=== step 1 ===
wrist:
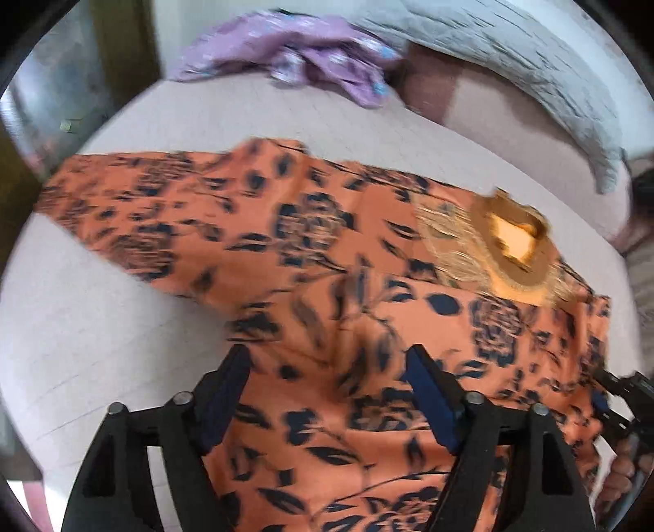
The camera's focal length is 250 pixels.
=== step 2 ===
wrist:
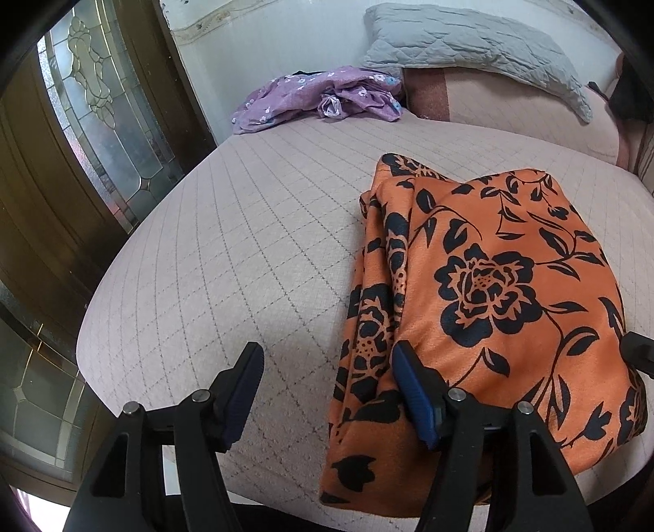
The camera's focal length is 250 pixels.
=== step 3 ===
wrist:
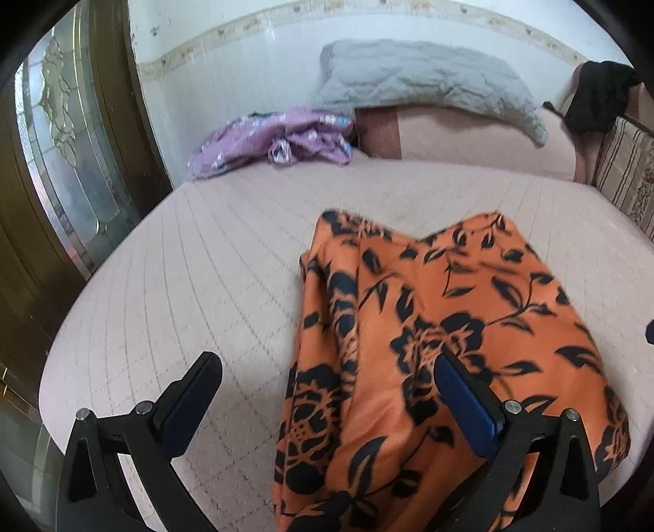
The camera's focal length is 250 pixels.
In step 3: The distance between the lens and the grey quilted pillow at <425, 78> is 40.1 cm.
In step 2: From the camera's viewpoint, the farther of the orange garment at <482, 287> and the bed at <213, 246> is the bed.
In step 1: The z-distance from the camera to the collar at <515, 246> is 22.1 cm.
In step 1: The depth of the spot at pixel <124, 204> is 18.7 cm.
